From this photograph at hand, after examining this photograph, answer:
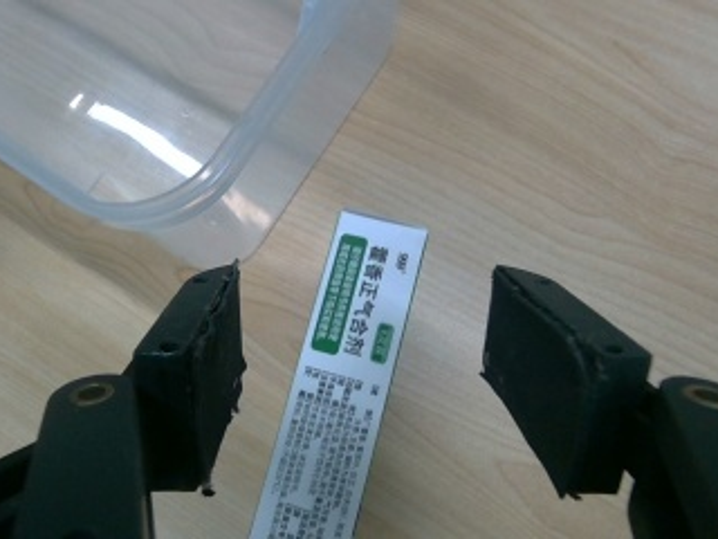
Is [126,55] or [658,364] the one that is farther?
[126,55]

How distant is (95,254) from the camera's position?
237mm

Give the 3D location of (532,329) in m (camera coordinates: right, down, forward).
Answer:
(0.030, 0.010, 0.087)

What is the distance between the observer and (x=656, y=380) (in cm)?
23.7

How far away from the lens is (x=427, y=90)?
0.867ft

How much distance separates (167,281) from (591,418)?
20.9 centimetres

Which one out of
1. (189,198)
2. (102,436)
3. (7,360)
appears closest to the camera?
(102,436)

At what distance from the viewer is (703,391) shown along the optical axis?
70 millimetres

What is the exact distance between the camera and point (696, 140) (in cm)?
26.3

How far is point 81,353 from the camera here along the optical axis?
0.226 meters

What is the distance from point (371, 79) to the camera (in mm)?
264

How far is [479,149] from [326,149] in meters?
0.079

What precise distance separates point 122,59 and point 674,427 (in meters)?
0.295

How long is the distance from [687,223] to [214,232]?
0.236 metres

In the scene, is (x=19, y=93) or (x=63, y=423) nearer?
(x=63, y=423)

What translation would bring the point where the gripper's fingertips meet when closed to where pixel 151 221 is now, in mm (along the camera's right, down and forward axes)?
(-59, -20, 22)

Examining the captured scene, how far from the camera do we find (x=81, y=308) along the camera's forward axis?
231 mm

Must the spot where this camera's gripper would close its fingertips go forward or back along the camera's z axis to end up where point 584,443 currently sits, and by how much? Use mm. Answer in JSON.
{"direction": "back", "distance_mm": 39}

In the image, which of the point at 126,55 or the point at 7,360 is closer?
the point at 7,360

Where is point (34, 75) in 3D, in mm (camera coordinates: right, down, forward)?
(-181, -109, 257)

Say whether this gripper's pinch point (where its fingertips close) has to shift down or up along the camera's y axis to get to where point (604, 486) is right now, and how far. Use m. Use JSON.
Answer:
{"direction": "down", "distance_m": 0.026}

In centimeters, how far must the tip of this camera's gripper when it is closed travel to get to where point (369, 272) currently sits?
3.5

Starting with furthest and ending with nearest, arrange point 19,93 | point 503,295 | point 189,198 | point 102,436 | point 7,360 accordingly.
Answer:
point 19,93, point 7,360, point 189,198, point 503,295, point 102,436

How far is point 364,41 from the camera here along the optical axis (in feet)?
0.880

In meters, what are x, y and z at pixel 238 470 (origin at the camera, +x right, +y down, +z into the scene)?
(-0.055, 0.092, 0.220)

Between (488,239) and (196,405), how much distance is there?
0.201 m
